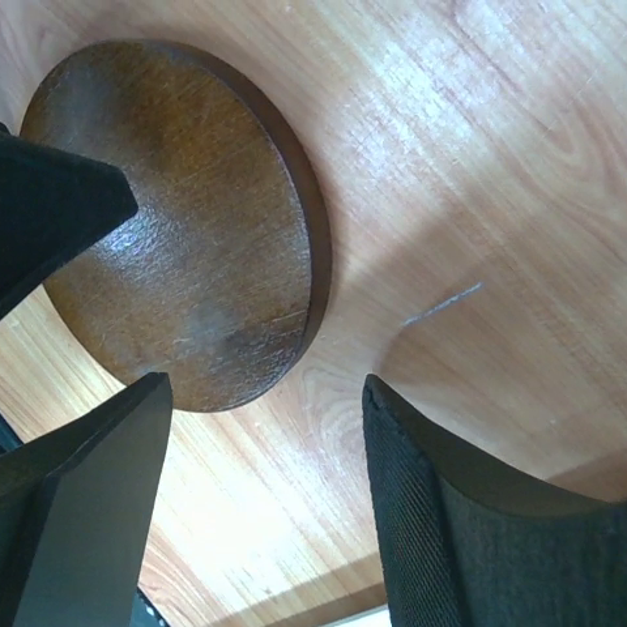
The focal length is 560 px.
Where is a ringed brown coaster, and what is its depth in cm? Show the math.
Pixel: (190, 299)
Opposite edges: (153, 43), (210, 410)
Size in the image = √((210 - 153)² + (410 - 43)²) = 371 px
Physical size ≈ 10.3 cm
Distance from the camera = focal length × physical size / size in the image = 560 × 10.3 / 371 = 15.5 cm
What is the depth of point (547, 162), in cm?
11.3
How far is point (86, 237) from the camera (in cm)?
13.0
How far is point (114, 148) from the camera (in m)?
0.155
